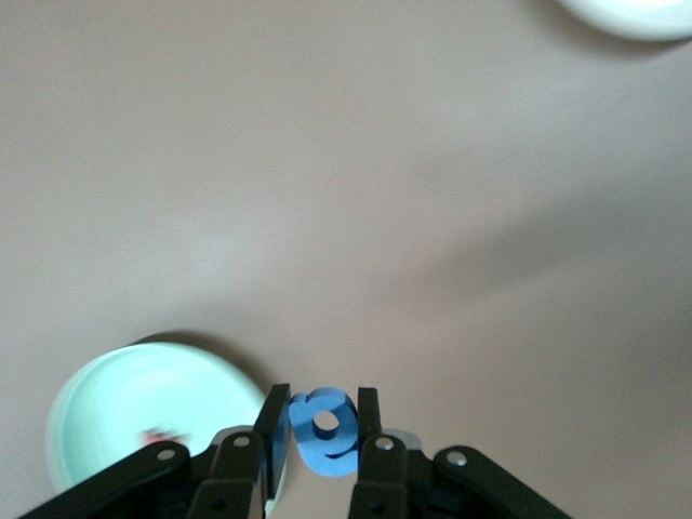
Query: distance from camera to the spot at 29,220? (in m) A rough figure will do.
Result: 0.36 m.
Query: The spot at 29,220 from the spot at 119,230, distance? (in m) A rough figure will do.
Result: 0.08 m.
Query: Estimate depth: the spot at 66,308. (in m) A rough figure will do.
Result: 0.37 m.
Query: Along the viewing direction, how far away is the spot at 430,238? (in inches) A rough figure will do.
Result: 13 in.
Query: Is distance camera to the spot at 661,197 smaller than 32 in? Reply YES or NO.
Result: YES.
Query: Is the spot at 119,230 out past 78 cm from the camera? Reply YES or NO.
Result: NO.
